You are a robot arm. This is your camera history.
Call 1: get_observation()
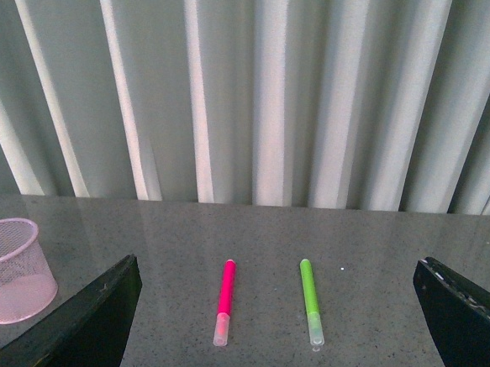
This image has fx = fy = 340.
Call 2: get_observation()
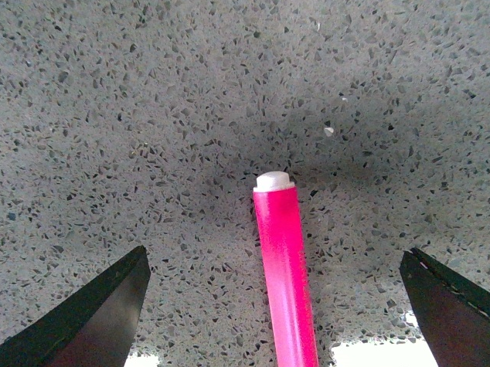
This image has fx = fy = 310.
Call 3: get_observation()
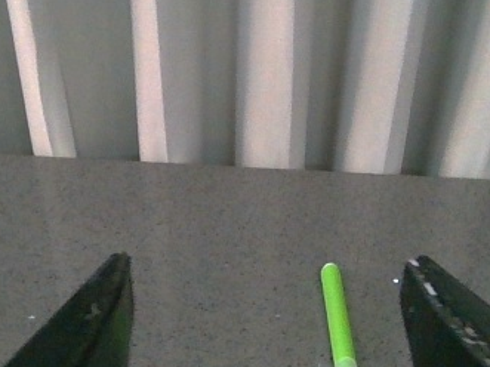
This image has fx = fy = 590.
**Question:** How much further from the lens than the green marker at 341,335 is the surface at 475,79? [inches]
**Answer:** 5.8 inches

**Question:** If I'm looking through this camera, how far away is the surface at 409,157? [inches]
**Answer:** 26.3 inches

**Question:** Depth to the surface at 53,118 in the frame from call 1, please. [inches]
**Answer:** 23.0 inches

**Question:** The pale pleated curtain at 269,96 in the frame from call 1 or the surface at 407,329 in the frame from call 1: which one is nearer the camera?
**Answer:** the surface at 407,329 in the frame from call 1

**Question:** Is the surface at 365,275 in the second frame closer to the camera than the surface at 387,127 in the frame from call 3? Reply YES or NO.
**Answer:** YES

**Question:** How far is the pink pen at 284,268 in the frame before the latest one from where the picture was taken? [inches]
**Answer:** 4.2 inches

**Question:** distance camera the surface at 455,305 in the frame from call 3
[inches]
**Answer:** 3.4 inches

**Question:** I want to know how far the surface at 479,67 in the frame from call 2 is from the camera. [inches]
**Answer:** 4.2 inches

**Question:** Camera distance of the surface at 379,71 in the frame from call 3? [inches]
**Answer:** 22.8 inches

